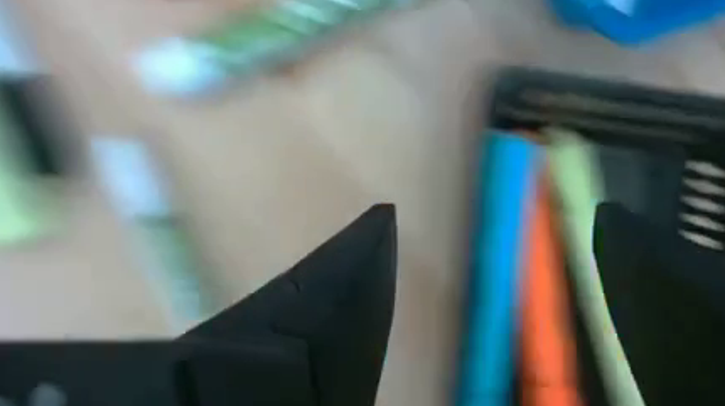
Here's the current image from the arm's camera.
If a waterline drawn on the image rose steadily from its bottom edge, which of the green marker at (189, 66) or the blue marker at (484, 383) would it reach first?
The blue marker

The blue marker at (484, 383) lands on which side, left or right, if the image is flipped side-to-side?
Left

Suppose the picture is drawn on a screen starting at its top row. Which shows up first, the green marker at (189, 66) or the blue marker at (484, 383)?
The green marker

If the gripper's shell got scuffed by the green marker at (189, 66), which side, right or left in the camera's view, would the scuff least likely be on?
Right

